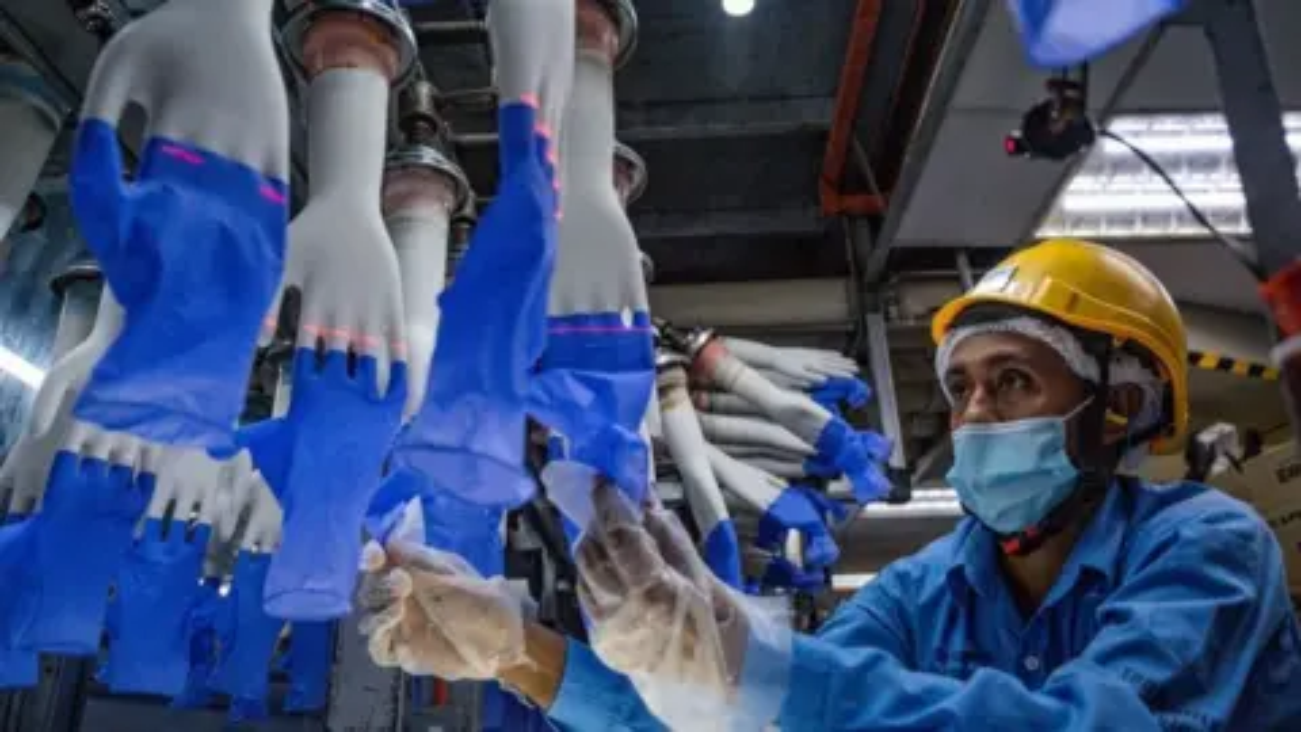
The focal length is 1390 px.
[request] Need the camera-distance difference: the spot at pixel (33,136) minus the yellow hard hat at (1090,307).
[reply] 0.52 metres
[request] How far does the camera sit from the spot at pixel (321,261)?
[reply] 1.15 metres
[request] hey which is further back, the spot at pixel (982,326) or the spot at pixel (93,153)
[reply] The spot at pixel (982,326)
